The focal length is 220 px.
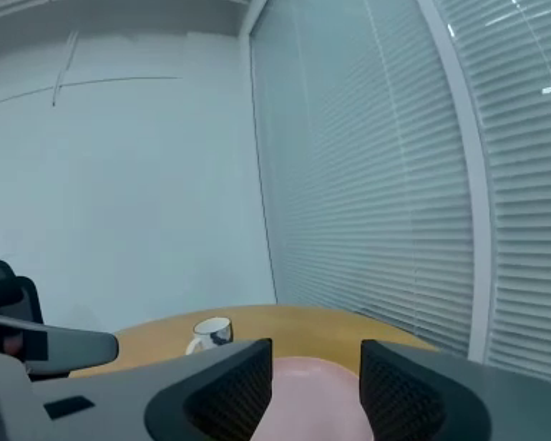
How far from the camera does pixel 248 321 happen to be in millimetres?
595

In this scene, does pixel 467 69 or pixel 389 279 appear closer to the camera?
pixel 467 69

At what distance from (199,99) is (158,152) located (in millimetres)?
470

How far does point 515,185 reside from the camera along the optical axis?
0.721ft

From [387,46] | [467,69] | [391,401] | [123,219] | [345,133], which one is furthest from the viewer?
[123,219]

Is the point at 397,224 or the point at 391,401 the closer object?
the point at 391,401

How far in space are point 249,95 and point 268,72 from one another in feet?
0.821

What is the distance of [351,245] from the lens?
25.67 inches

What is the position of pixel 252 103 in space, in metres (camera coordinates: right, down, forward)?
(-0.165, -0.742, 1.321)

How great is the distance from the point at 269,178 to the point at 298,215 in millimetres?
351

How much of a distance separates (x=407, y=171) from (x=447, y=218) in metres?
0.148

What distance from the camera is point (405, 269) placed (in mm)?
466

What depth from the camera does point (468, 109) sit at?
0.905ft

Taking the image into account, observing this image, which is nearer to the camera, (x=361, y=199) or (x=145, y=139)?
(x=361, y=199)

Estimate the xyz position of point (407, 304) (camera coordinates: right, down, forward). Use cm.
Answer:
(33.4, 21.8, 46.6)

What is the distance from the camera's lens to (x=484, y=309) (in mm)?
271

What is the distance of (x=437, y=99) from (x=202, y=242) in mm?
1325

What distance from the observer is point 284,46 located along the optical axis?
93.2cm

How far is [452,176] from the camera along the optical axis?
33.9 cm

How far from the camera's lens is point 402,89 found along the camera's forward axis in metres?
0.419

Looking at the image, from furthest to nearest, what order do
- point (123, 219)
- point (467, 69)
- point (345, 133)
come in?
point (123, 219) → point (345, 133) → point (467, 69)

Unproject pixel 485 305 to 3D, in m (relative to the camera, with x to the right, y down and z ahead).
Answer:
(0.387, 0.160, 0.269)

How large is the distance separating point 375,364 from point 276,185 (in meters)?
1.084
